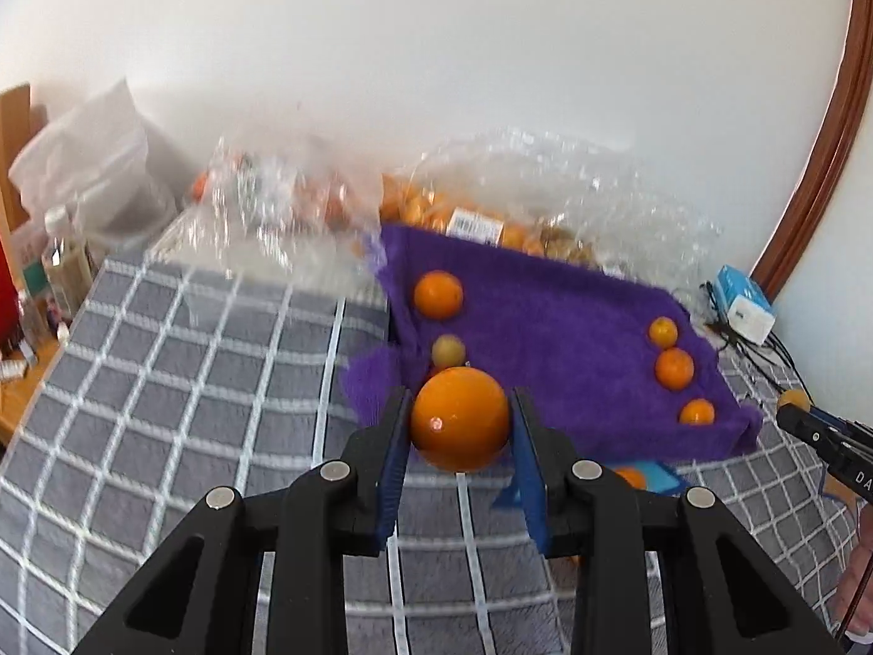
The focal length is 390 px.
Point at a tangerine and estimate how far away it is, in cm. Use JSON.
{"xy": [459, 420], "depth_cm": 9.9}
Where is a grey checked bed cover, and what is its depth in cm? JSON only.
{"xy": [160, 406], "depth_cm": 17.5}
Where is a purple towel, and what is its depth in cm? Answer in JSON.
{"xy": [557, 330], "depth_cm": 35.4}
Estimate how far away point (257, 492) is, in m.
0.165
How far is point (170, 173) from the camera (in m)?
0.431
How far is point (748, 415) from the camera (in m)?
0.275
